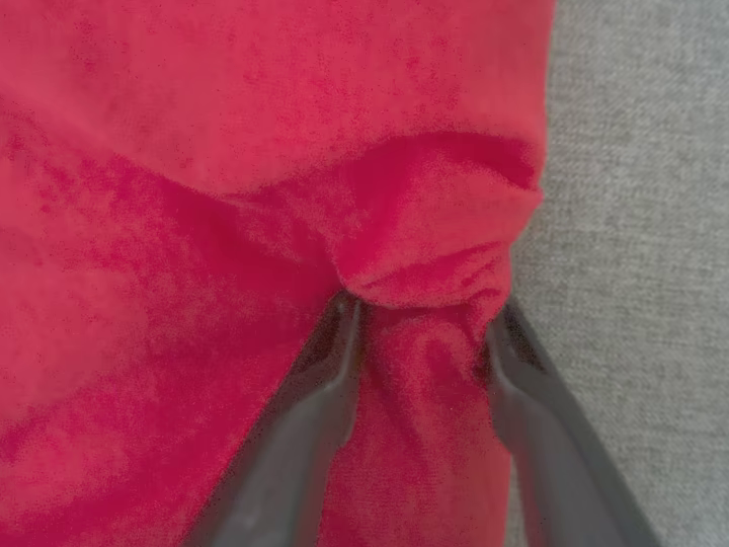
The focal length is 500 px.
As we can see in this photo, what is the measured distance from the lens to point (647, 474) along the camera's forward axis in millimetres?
95

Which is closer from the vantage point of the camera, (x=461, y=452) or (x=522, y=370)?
(x=522, y=370)

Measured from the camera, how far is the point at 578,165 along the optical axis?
9.1cm

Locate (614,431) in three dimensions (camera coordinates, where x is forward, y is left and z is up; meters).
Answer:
(0.095, -0.051, -0.033)

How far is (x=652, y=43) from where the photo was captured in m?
0.087

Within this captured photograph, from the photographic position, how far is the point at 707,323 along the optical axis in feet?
0.294

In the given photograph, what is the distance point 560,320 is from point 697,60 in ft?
0.184

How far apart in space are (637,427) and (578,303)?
0.097 ft

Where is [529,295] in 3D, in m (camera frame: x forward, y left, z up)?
(0.095, -0.033, -0.004)

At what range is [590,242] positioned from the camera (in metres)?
0.092

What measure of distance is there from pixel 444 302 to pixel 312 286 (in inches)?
1.18

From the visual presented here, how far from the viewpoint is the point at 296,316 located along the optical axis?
110mm

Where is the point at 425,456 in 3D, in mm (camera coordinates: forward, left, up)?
(103, -13, -39)

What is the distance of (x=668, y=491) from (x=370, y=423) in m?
0.066

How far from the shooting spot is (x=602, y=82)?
0.291 ft

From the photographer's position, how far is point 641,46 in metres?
0.087

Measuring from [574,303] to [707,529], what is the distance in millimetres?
59

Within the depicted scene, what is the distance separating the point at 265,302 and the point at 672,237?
8.4 centimetres

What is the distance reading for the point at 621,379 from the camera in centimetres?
9.4
